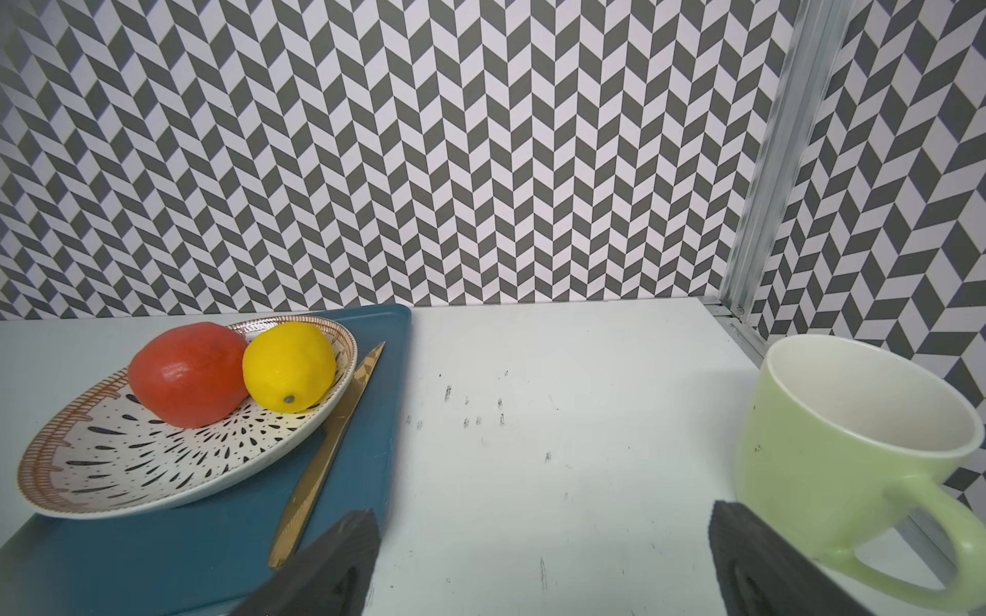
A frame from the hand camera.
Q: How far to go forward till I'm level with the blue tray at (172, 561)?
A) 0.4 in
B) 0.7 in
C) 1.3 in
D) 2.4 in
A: D
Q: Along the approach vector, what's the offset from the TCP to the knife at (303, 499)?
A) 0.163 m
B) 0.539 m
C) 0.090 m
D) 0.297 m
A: C
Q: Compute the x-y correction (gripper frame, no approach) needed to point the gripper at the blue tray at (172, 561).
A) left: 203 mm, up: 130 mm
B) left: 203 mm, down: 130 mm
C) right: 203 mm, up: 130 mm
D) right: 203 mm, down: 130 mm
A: B
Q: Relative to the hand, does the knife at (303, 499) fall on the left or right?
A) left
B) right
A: A
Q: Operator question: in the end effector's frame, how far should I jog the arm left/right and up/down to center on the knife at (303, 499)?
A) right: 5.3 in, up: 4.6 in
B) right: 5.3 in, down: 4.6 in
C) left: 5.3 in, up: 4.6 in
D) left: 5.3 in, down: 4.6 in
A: D
